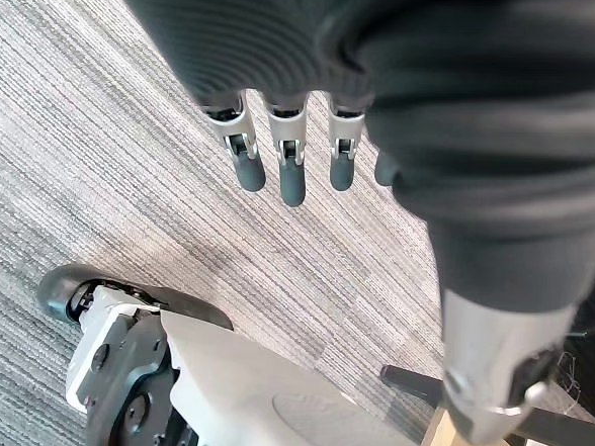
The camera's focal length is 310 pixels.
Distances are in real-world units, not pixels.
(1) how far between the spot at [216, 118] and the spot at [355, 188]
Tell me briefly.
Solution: The distance is about 42.8 cm.
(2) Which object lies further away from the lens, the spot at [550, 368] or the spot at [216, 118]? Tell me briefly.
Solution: The spot at [216, 118] lies farther out.
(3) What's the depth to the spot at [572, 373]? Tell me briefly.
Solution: Approximately 53.4 cm.
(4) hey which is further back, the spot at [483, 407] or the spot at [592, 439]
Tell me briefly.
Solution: It's the spot at [592, 439].
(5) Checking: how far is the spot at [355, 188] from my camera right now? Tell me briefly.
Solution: 53.6 cm.
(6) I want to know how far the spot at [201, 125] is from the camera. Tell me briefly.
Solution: Its depth is about 47.1 cm.
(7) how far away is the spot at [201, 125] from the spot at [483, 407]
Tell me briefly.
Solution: 48.1 cm
